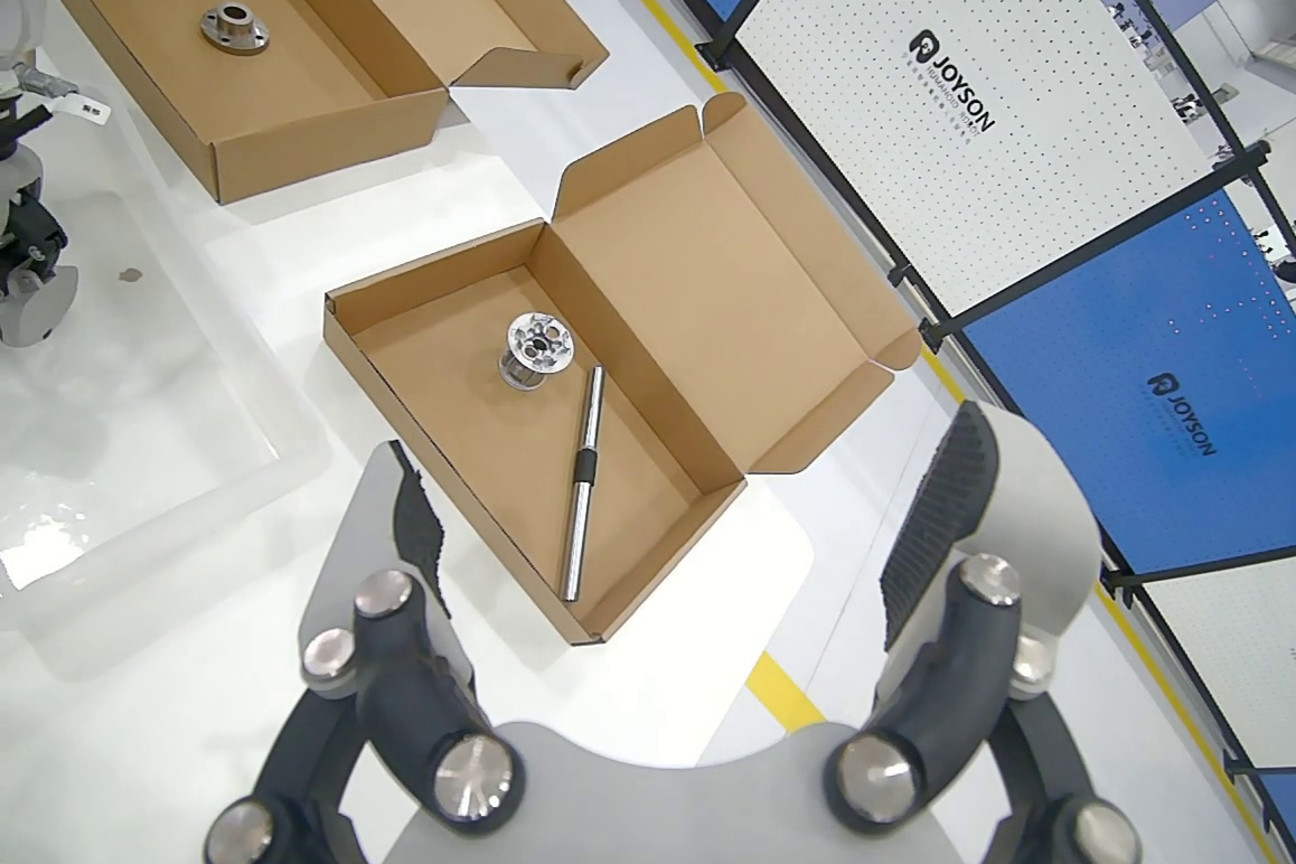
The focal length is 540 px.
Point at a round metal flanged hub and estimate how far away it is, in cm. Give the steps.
Position in the image: (231, 27)
Edge pixels: (211, 8), (256, 53)
Size in the image = √((256 − 211)² + (53 − 8)²) = 64 px
Real size ≈ 5.3 cm
Distance from the camera = focal length × real size ÷ size in the image = 540 × 5.3 ÷ 64 = 44.7 cm
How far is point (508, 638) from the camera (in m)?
0.405
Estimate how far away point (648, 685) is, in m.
0.447
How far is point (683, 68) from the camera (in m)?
1.716
